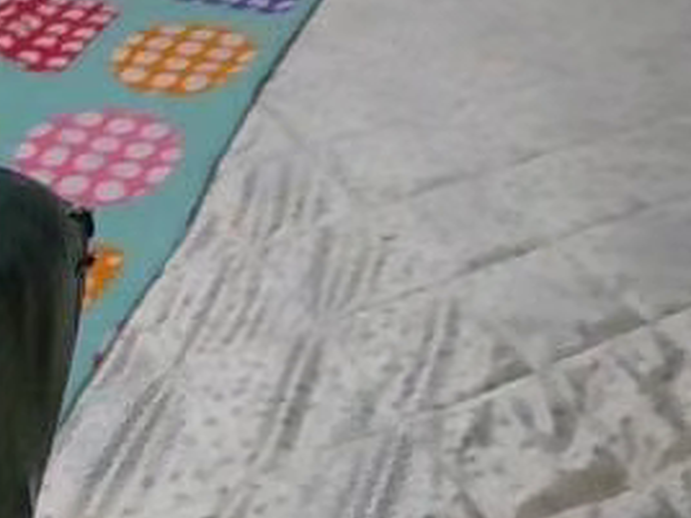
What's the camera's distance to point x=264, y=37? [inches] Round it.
38 inches
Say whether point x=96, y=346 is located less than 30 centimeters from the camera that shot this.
no
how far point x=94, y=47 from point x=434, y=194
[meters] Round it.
0.36 meters
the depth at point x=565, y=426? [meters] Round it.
0.61 meters
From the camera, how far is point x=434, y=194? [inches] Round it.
31 inches
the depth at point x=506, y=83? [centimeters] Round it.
92 centimeters
